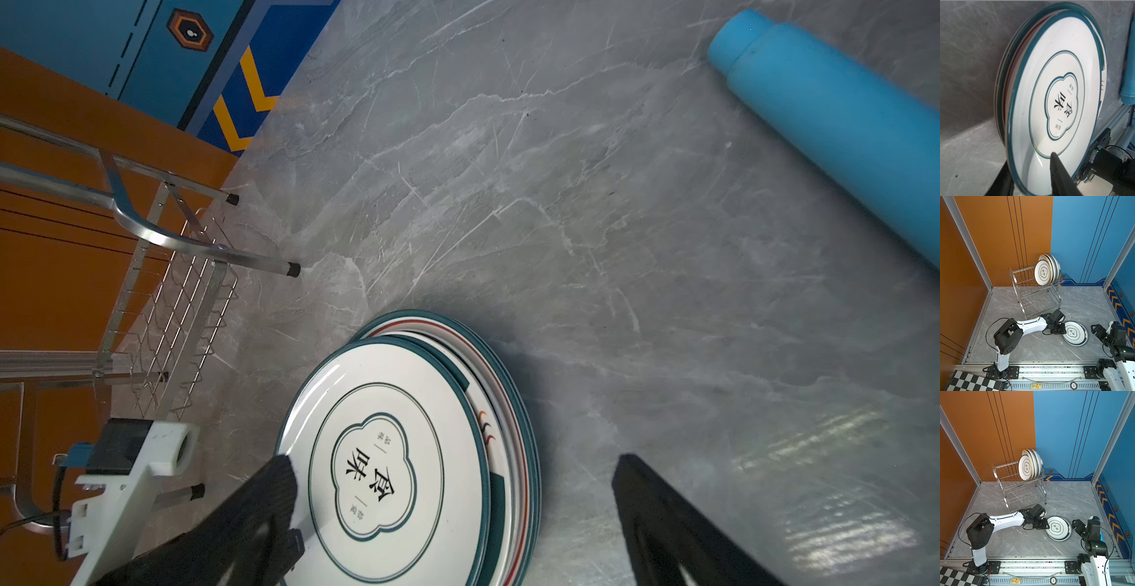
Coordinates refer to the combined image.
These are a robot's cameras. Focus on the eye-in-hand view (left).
<question>Would the gripper still be short of the blue tube seen at (x=839, y=127) after advancing 70 millimetres in the direction it points? Yes or no?</question>
<answer>yes</answer>
<question>Is the blue tube seen at (x=839, y=127) on the left or right of the gripper as seen in the photo?</question>
<answer>right</answer>
<question>Vertically, in the tool's frame, how far is it from the tool tip's line to the blue tube seen at (x=839, y=127) in millimetres?</question>
<answer>80 millimetres up</answer>
